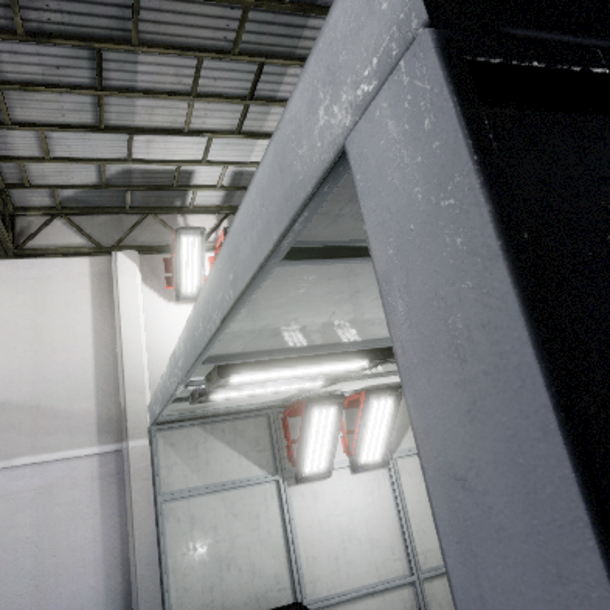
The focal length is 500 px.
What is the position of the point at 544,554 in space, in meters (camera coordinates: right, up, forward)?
(0.31, -0.33, 0.69)

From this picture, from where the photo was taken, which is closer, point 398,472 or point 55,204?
point 398,472

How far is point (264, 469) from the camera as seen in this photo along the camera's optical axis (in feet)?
26.6

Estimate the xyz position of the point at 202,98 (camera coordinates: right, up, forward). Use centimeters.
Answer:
(-169, 338, 784)

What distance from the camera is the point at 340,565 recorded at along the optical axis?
26.5 ft

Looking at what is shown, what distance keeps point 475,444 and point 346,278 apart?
5.02 ft

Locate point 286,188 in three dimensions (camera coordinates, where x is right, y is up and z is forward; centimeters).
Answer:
(-6, 36, 150)

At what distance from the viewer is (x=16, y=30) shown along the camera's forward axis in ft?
19.7

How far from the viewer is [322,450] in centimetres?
806

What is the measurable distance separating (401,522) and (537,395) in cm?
876

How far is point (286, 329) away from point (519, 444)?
7.89 feet

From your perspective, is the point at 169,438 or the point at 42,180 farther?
the point at 42,180

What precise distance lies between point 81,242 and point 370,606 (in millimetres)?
8625

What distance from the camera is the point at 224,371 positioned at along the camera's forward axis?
3.76m

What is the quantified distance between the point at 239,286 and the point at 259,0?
5.79 metres

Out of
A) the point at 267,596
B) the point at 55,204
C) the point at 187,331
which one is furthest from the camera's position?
the point at 55,204

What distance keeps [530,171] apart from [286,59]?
7.47 metres

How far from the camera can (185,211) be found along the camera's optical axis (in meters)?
11.2

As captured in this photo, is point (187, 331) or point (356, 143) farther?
point (187, 331)

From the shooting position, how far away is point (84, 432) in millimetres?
9174

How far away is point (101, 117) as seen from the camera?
778 centimetres

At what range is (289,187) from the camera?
58.0 inches

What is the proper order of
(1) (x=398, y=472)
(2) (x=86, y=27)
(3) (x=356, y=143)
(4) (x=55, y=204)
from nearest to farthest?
1. (3) (x=356, y=143)
2. (2) (x=86, y=27)
3. (1) (x=398, y=472)
4. (4) (x=55, y=204)
